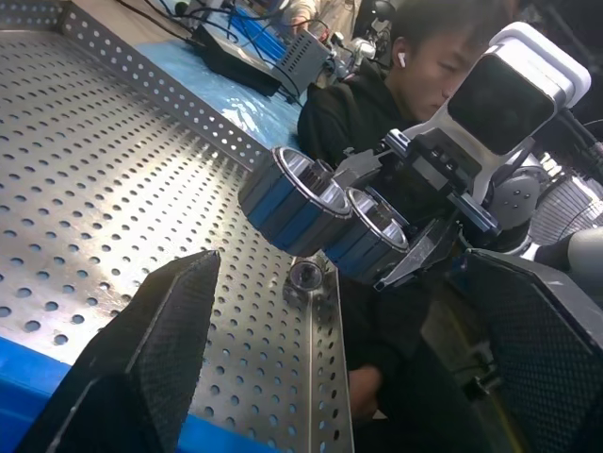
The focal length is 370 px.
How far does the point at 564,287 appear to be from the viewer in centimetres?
7.2

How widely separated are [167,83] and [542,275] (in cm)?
50.8

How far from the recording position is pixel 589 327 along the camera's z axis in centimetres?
6.2

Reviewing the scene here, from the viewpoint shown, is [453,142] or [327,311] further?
[327,311]

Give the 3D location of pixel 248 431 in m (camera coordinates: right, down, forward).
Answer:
(-0.031, 0.125, 0.227)

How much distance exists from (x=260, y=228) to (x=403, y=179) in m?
0.10

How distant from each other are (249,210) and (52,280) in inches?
5.71

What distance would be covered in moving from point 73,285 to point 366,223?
0.597ft

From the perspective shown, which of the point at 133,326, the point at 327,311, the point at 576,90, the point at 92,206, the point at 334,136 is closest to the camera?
the point at 133,326

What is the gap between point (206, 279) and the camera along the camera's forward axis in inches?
3.74

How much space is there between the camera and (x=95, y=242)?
10.06 inches

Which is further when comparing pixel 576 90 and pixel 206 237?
pixel 206 237

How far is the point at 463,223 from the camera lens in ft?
0.63

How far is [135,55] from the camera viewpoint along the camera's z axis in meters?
0.47

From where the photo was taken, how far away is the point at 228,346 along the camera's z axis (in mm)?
262

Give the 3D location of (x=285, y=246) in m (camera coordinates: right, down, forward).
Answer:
(-0.005, 0.007, 0.151)

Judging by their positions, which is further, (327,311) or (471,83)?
(327,311)

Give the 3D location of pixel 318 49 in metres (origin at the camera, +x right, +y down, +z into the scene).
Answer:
(0.062, -0.539, 1.099)

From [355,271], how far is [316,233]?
26 mm

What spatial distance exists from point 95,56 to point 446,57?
58.5 cm

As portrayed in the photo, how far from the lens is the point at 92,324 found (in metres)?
0.21

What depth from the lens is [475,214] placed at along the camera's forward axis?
0.19 metres

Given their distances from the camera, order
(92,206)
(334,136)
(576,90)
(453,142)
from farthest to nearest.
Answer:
1. (334,136)
2. (92,206)
3. (453,142)
4. (576,90)
